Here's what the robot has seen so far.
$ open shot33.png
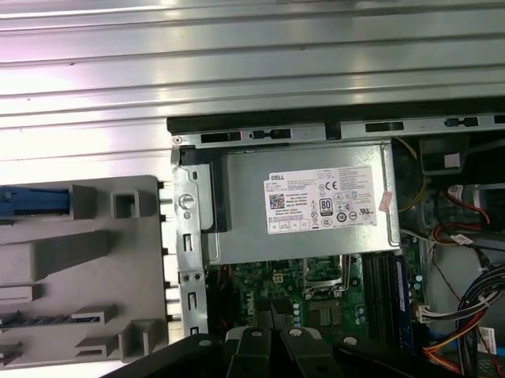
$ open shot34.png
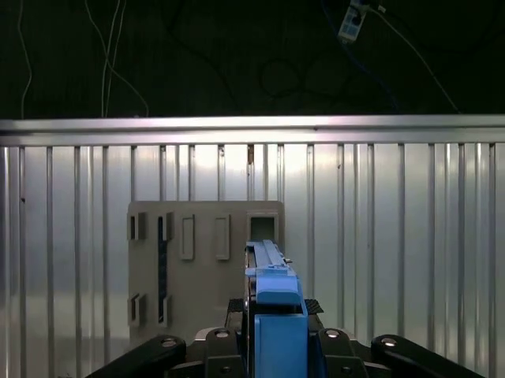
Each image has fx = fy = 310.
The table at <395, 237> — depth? Depth: 415 millimeters.
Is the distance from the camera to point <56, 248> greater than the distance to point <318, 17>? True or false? false
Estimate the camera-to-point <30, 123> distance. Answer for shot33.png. That's 377 millimeters.
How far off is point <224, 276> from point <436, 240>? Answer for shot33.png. About 239 millimeters apart.
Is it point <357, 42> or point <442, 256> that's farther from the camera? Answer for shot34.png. Probably point <357, 42>.
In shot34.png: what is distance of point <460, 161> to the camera I'd estimate 414 millimeters.
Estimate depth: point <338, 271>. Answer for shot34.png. The depth is 419 millimeters.
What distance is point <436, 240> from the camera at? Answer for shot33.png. I'd say 344 millimeters.
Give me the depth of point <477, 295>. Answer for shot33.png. About 312 millimeters.
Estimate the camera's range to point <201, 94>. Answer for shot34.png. 1260 millimeters, roughly.
